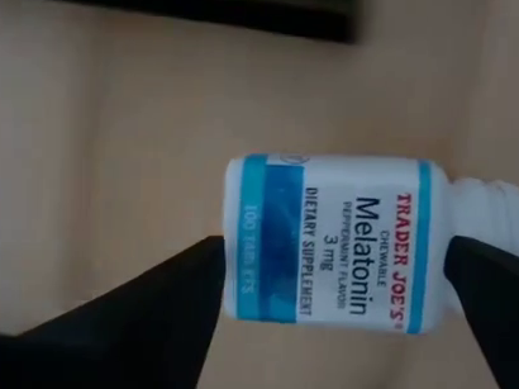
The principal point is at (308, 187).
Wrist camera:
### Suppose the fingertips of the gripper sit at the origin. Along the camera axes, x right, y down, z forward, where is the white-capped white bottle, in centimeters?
(-0.1, -1.0, -0.4)

